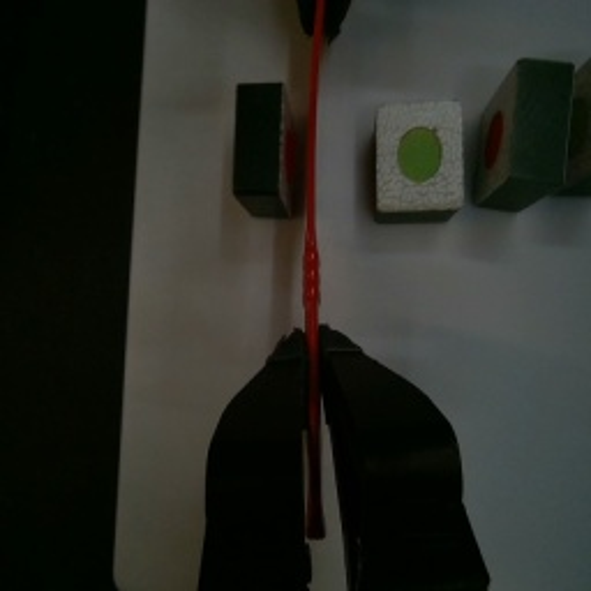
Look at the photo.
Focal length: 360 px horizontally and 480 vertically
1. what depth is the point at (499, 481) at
roughly 5.8 in
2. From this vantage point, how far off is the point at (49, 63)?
roughly 6.7 in
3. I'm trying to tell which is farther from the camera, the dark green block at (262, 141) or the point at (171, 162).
the point at (171, 162)
